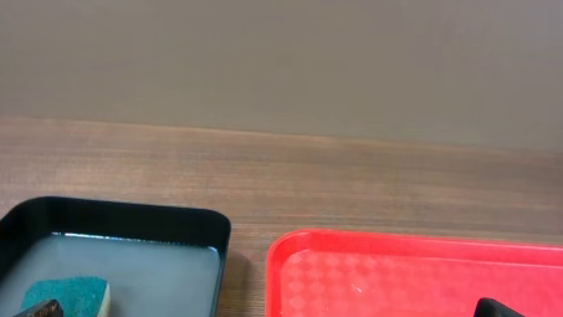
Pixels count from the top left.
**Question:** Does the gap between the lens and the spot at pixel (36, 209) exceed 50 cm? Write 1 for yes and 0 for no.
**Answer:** 0

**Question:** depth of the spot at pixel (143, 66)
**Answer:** 55.7 cm.

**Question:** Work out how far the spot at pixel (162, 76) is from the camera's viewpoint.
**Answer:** 56.5 cm.

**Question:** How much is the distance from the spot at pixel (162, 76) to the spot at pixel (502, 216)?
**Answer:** 47.0 cm.

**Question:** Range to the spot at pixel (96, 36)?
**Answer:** 53.3 cm.

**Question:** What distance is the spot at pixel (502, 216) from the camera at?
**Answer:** 46.9 cm.

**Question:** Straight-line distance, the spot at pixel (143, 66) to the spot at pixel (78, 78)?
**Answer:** 9.4 cm.

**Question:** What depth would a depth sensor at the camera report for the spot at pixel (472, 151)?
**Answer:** 62.8 cm.

